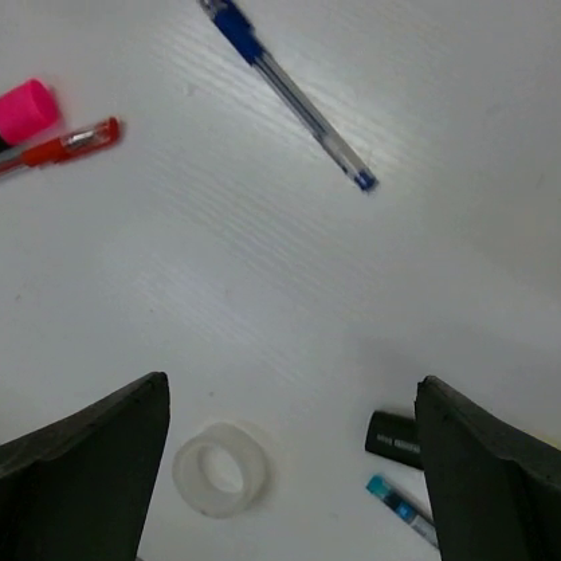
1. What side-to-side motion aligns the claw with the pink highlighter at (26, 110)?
From here, 15.4 cm left.
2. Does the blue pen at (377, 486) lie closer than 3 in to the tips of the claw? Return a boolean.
false
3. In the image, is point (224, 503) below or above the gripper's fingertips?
In the image, point (224, 503) is below the gripper's fingertips.
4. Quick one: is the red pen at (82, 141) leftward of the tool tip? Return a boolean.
true
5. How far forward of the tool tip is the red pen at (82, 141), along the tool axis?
18.3 cm in the pointing direction.
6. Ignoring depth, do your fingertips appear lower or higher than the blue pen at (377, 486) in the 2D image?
In the 2D image, the fingertips appear higher than the blue pen at (377, 486).
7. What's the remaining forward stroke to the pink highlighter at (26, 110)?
Estimated 19.3 cm.
